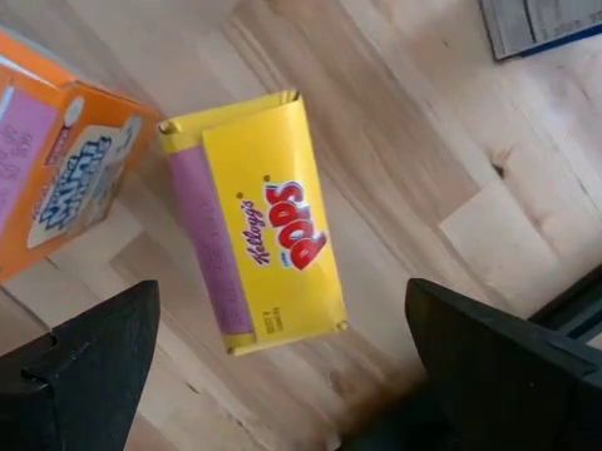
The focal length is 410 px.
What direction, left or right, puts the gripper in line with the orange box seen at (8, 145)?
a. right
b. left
b. left
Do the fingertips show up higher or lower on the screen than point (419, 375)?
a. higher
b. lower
a. higher
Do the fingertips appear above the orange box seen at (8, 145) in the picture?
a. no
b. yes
a. no
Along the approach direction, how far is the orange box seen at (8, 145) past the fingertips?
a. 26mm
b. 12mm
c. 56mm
b. 12mm
